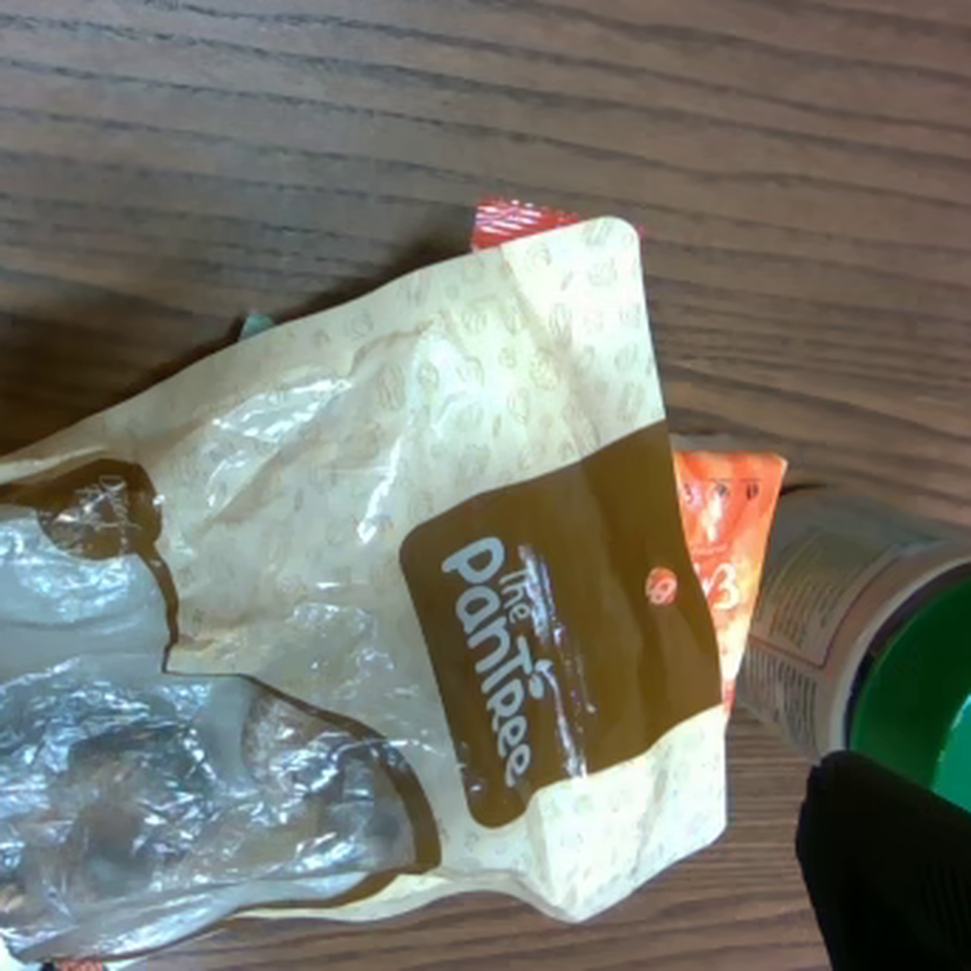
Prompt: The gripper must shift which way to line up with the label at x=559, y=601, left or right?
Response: right

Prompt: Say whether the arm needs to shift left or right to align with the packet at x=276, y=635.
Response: left

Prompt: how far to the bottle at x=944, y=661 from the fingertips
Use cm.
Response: about 14.5 cm

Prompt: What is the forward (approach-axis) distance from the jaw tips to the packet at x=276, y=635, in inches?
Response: about 2.8 in

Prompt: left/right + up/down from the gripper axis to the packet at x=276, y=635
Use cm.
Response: left 1.7 cm and down 3.1 cm

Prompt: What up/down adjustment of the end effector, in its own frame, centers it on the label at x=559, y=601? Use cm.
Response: down 3.1 cm

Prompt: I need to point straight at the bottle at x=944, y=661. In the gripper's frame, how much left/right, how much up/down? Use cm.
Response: right 11.5 cm and down 4.1 cm

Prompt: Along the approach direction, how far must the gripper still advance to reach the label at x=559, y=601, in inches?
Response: about 3.3 in

